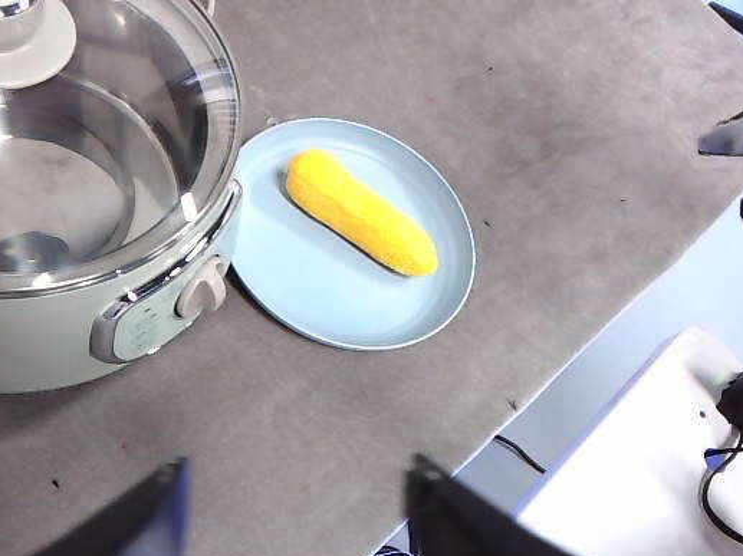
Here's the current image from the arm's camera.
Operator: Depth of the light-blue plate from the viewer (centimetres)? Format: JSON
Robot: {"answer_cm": 49.5}
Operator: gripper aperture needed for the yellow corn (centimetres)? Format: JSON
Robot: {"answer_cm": 4.0}
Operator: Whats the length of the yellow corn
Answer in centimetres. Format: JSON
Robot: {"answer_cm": 13.5}
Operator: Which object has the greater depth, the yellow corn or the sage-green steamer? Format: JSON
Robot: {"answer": "yellow corn"}
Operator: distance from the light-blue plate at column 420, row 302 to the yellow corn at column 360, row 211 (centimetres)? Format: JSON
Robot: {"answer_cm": 8.2}
